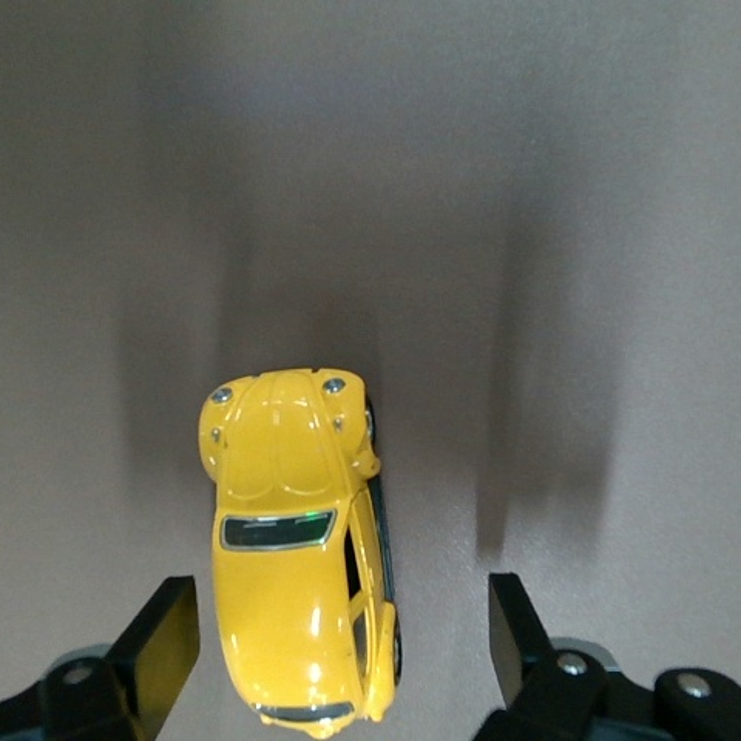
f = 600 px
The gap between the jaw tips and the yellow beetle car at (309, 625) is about 2.6 cm.
